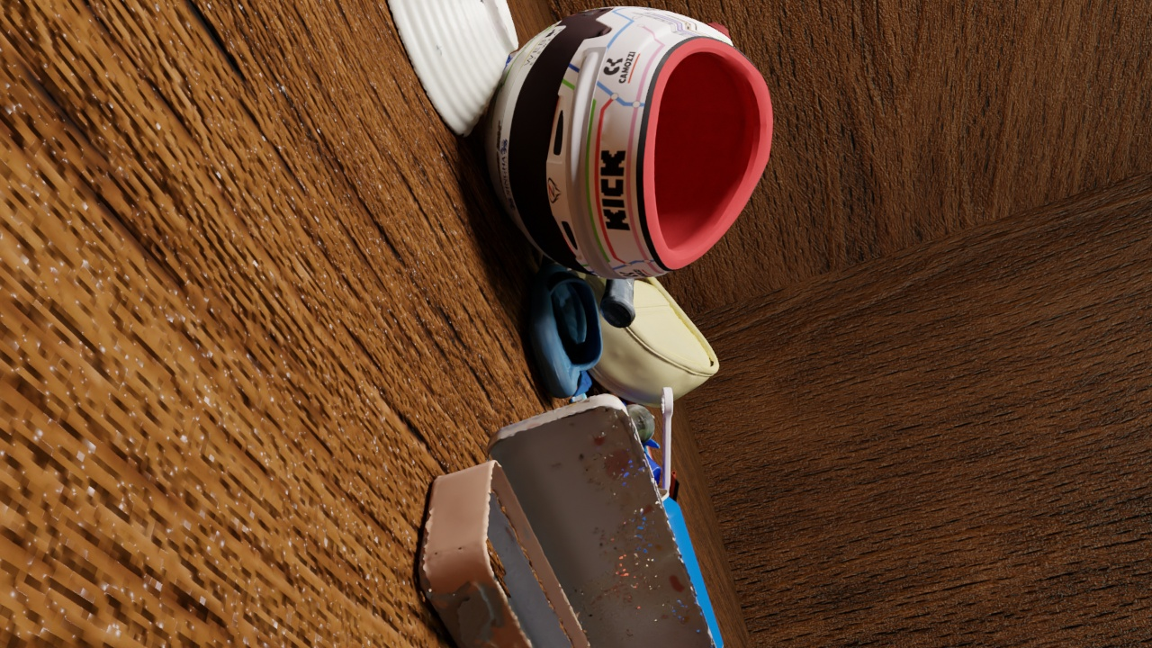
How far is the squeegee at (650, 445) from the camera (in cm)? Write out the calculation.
Edges: (646, 407), (671, 500)
Real size across the view: about 10.3 cm
Apparent size = sqrt((671 - 646)^2 + (500 - 407)^2) = 96 px
Focal length: about 830 px
Distance from the camera = focal length * real size / apparent size = 830 * 10.3 / 96 = 89.1 cm
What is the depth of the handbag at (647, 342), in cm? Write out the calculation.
Edges: (634, 283), (711, 377)
Real size across the view: about 14.2 cm
Apparent size = sqrt((711 - 634)^2 + (377 - 283)^2) = 122 px
Distance from the camera = focal length * real size / apparent size = 830 * 14.2 / 122 = 96.6 cm
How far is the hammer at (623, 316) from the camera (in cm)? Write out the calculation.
Edges: (618, 278), (642, 442)
Real size across the view: about 22.3 cm
Apparent size = sqrt((642 - 618)^2 + (442 - 278)^2) = 166 px
Distance from the camera = focal length * real size / apparent size = 830 * 22.3 / 166 = 111.5 cm
